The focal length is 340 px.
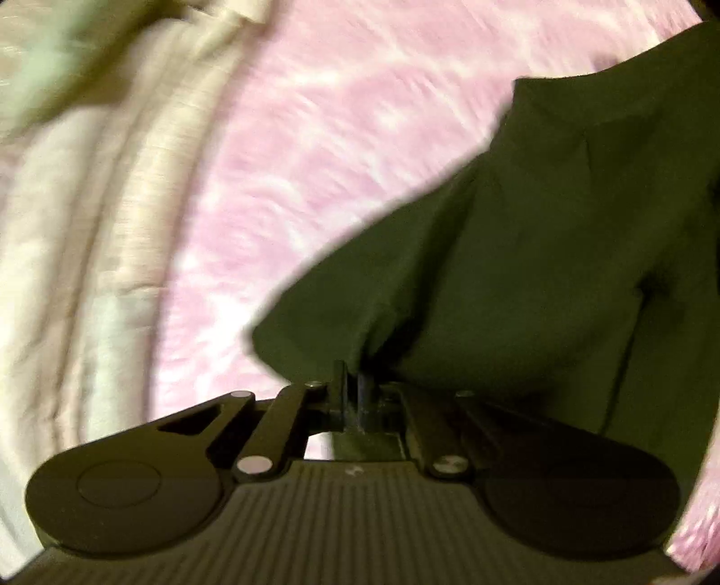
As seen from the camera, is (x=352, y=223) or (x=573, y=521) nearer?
(x=573, y=521)

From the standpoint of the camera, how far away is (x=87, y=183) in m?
0.304

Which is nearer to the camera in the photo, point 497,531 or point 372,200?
point 497,531

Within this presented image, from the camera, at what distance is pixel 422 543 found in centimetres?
4.3

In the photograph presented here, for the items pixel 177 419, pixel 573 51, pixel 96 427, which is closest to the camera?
pixel 177 419

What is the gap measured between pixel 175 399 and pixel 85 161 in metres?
0.324

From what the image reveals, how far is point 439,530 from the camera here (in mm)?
45

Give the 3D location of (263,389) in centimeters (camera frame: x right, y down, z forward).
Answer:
(-7.5, 7.4, 26.0)

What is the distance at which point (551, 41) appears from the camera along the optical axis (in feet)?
0.643

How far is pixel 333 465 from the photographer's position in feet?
0.211

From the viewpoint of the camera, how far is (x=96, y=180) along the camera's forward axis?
31.2cm

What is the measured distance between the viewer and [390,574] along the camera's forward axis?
0.123 ft

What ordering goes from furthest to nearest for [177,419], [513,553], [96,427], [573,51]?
1. [96,427]
2. [573,51]
3. [177,419]
4. [513,553]

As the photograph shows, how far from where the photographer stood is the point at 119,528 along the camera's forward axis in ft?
0.119

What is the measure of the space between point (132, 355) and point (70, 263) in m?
0.137

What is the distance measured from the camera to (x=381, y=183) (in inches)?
9.66

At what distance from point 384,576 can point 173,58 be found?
0.563 metres

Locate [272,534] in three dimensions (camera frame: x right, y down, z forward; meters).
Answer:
(-0.014, 0.038, 0.044)

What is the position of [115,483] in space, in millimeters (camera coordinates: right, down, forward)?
(-48, 37, 46)

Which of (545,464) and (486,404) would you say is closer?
(545,464)

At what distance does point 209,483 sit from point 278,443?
20 millimetres

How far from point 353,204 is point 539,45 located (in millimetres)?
229

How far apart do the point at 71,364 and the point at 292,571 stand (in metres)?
0.405
